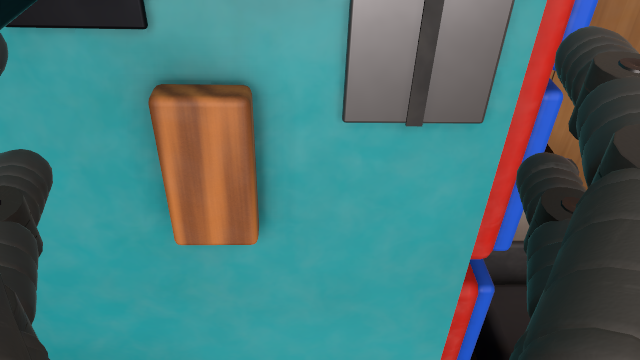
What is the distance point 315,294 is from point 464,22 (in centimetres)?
37.9

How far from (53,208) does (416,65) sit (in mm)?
410

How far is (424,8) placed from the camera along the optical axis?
426 mm

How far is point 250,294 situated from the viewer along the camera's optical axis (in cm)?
65.0

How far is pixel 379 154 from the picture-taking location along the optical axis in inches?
20.75

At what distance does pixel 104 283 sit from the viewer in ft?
2.058

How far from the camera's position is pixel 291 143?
51.5 centimetres

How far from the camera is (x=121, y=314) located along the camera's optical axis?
664 millimetres

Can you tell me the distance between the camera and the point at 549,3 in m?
0.479

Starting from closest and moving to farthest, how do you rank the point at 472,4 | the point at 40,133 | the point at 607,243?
the point at 607,243
the point at 472,4
the point at 40,133

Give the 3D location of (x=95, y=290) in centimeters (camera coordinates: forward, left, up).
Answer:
(63.4, 27.9, -13.7)

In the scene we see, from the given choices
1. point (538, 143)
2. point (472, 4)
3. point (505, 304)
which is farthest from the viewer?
point (505, 304)

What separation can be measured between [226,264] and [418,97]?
0.306m

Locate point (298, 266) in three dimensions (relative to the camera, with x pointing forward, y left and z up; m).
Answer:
(0.623, 0.026, -0.106)

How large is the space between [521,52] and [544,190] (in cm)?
37.4

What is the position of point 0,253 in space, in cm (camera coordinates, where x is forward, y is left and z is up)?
(10.7, 6.7, -1.5)

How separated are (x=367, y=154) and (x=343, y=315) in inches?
10.26

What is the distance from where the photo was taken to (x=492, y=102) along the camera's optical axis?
0.495 m

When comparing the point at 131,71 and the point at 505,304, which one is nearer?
the point at 131,71

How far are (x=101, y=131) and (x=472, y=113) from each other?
1.184 feet

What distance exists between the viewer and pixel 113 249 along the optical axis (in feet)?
1.947

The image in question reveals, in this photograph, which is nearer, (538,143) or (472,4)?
(472,4)

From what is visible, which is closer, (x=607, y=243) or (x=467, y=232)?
(x=607, y=243)
